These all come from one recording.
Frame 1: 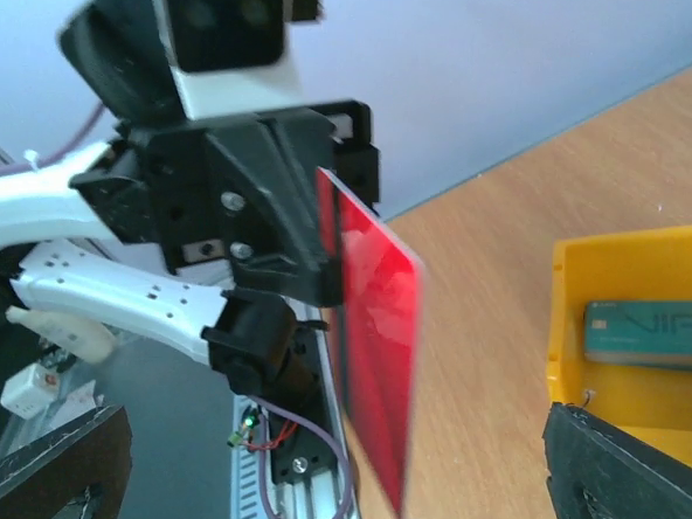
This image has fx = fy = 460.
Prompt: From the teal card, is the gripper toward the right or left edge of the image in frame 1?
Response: left

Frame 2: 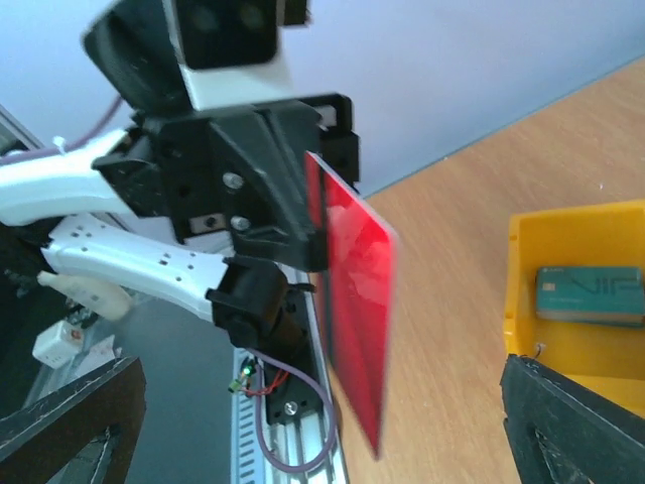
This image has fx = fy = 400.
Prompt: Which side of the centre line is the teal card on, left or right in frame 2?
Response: right

